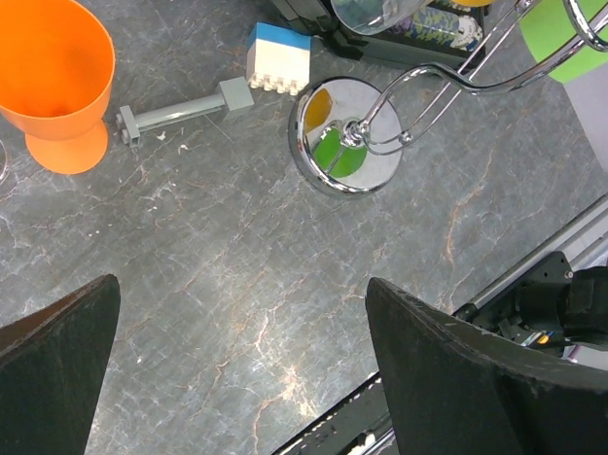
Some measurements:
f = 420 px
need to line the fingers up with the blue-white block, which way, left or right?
right
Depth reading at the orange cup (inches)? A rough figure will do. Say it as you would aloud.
twelve inches
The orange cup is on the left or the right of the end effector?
left
